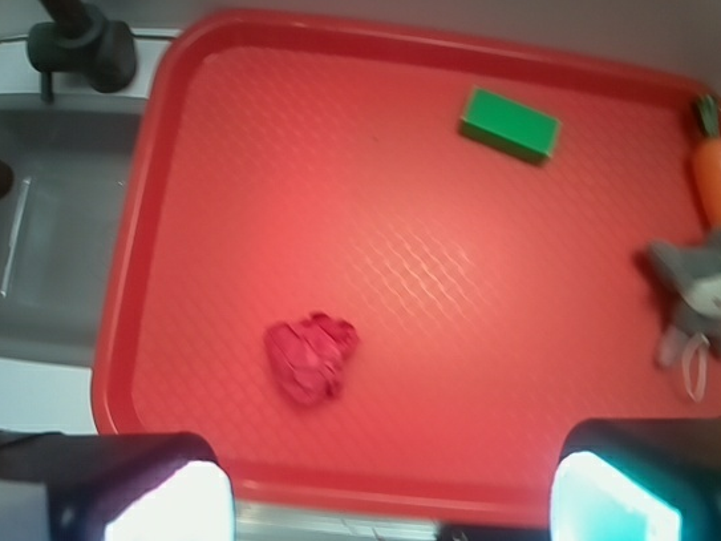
How long do you think the green block is? -> 71 mm
Estimate the camera's range to the grey plush mouse. -> 282 mm
